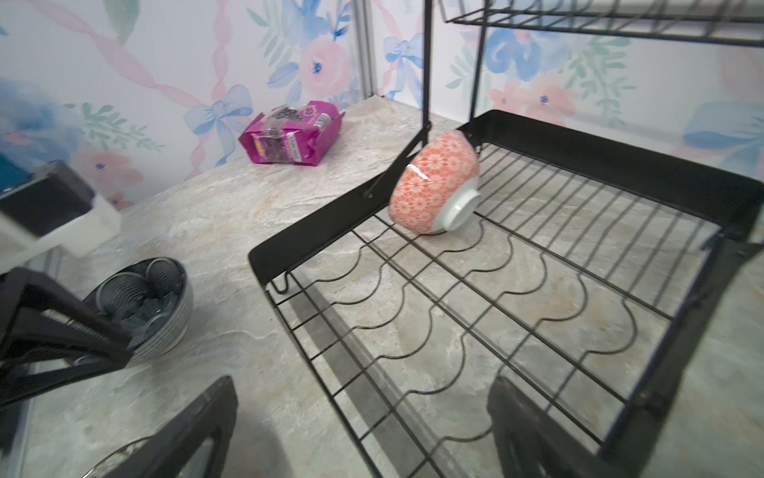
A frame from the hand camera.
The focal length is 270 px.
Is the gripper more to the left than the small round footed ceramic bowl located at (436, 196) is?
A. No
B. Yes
B
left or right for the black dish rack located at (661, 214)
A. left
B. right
B
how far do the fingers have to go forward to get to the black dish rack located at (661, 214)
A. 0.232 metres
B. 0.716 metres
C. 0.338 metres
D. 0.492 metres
A
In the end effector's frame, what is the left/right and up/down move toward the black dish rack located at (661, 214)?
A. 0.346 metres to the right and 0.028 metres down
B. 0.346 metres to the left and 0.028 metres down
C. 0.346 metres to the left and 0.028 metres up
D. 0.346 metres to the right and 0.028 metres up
A
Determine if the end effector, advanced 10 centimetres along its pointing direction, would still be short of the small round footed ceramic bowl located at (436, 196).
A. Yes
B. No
A
